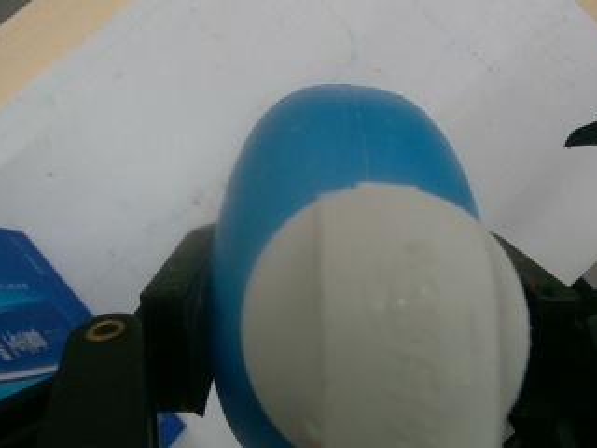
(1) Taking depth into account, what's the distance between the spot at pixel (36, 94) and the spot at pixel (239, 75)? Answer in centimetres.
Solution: 20.8 cm
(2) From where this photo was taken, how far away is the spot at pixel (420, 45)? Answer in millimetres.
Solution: 407 mm
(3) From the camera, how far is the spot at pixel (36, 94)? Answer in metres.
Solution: 0.409 m
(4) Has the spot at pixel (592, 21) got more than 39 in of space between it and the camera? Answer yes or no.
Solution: No
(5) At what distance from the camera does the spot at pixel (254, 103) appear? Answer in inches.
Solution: 15.9 in
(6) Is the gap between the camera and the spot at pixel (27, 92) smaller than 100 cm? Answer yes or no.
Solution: Yes
